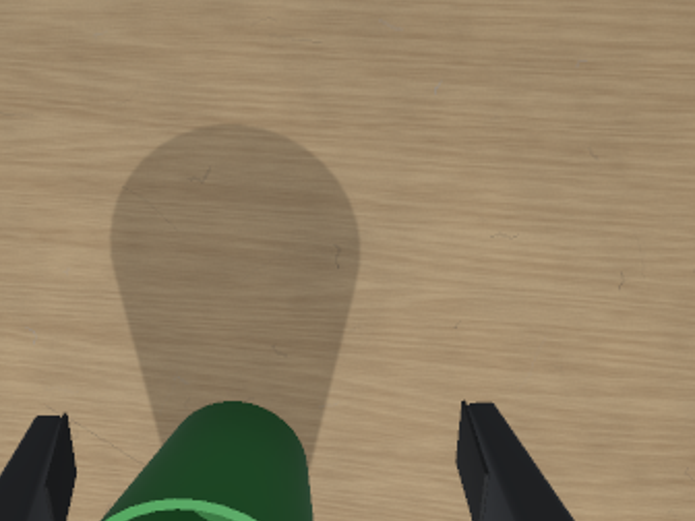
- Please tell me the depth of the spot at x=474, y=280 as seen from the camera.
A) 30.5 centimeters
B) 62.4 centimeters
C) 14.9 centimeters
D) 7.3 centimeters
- A) 30.5 centimeters
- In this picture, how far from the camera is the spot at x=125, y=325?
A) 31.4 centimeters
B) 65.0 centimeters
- A) 31.4 centimeters
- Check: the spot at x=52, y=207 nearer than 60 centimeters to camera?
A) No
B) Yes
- B) Yes
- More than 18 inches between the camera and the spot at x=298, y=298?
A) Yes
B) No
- B) No
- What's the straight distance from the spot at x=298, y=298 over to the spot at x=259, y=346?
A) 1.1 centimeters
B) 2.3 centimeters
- B) 2.3 centimeters
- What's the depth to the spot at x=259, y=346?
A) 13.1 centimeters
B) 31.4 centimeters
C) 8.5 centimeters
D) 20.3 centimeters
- B) 31.4 centimeters
